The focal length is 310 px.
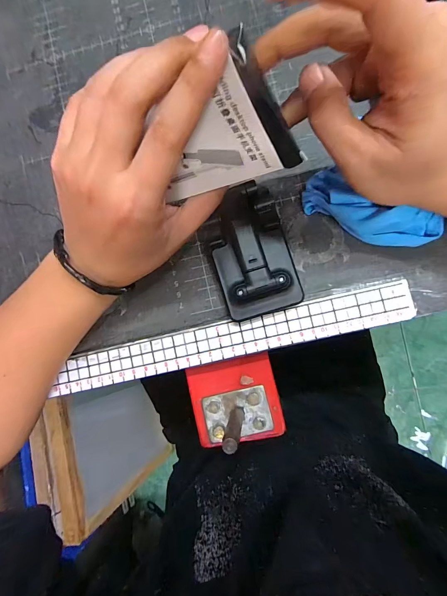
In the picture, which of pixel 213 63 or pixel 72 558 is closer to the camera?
pixel 213 63

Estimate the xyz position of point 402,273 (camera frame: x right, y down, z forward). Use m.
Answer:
(0.149, -0.021, 0.255)

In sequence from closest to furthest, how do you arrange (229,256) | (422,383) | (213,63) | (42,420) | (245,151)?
(213,63) → (245,151) → (229,256) → (42,420) → (422,383)

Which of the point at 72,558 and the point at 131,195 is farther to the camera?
the point at 72,558

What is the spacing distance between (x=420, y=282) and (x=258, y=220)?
5.65 inches

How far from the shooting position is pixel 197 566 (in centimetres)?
23.0

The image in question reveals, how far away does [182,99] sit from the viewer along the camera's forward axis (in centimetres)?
14.0

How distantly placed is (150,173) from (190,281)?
0.414 feet

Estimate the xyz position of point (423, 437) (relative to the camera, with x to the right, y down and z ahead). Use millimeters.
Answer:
(653, 456, 998)

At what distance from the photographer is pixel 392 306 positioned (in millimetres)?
253

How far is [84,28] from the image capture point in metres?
0.30

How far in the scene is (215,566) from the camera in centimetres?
23.0

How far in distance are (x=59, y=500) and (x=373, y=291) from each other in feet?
2.56

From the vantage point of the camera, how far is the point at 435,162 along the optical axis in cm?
17.2

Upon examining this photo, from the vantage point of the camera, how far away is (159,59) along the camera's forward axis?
5.60 inches

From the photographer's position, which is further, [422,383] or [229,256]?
[422,383]

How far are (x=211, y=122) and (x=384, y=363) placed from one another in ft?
3.50

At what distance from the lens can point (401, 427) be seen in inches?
39.81

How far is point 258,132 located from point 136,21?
0.802ft

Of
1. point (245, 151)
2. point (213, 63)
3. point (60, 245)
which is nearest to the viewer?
point (213, 63)

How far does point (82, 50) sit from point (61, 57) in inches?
0.88

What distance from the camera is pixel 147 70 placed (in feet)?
0.47

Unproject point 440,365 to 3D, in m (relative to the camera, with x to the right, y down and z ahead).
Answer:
(0.720, 0.222, 1.013)
